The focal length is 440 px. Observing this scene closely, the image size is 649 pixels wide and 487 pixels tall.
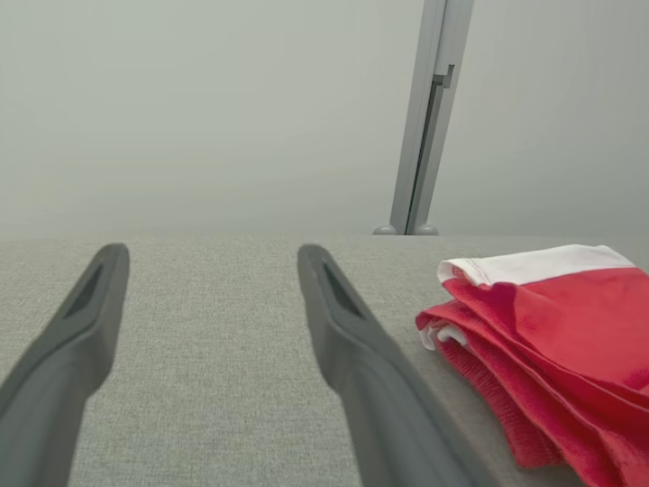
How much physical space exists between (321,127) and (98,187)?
390 millimetres

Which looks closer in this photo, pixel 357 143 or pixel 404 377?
pixel 404 377

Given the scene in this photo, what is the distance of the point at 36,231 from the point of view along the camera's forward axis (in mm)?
722

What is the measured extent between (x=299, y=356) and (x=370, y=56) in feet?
1.720

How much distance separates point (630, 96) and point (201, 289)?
2.458 ft

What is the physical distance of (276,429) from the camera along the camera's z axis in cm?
24.4

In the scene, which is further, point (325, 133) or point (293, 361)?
point (325, 133)

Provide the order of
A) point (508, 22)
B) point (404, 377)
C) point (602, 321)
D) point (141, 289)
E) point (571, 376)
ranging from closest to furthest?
point (404, 377)
point (571, 376)
point (602, 321)
point (141, 289)
point (508, 22)

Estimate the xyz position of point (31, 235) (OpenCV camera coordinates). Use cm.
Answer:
(-53.4, -1.2, 72.7)

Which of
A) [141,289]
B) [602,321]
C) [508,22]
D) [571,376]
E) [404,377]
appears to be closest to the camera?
[404,377]

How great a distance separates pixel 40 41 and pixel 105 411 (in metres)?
0.610

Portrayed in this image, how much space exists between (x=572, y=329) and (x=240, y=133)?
21.78 inches

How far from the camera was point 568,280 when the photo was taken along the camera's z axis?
0.955 feet

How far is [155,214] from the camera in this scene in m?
0.742

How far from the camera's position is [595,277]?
29.8cm

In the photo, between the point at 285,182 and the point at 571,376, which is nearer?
the point at 571,376

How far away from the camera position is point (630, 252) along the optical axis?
0.475 meters

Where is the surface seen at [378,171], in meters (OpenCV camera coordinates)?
(0.085, -0.119, 0.767)

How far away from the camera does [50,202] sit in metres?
0.704

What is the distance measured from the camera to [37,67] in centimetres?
60.0

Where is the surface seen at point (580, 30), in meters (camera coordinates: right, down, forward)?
(0.367, -0.311, 0.712)

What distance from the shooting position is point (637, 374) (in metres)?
0.231

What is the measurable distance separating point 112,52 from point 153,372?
0.546 metres
